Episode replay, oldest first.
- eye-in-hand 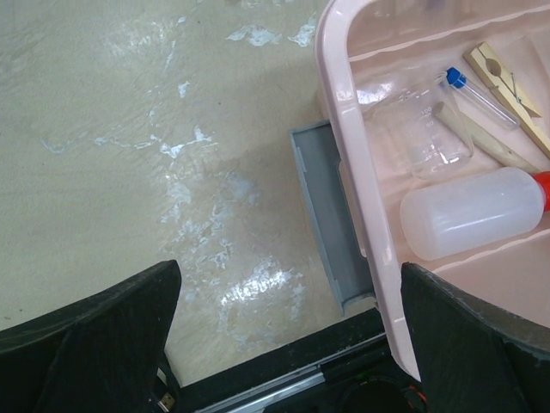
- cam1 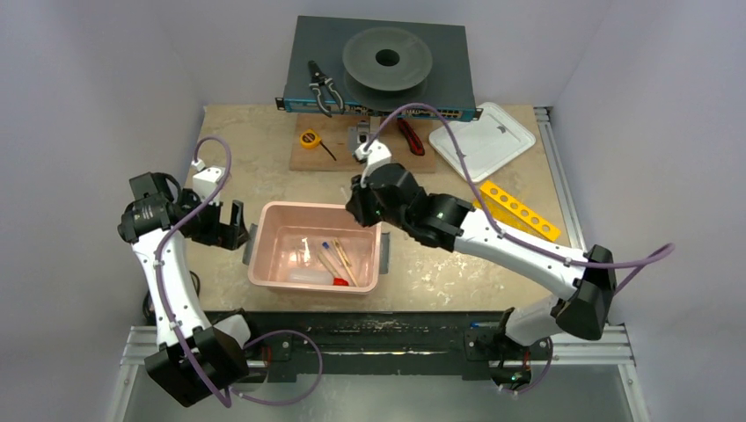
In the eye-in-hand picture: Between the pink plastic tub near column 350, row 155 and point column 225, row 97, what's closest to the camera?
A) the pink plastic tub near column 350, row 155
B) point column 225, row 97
A
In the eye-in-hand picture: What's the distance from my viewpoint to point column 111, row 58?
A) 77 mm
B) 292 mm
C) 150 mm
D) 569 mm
B
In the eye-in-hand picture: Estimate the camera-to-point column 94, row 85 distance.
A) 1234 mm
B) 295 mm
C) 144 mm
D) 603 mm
B
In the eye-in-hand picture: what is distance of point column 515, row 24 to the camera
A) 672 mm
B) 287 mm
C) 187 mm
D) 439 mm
B
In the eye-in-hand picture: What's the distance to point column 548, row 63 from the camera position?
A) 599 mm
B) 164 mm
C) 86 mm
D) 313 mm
D
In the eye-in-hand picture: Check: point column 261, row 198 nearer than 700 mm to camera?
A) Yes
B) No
A
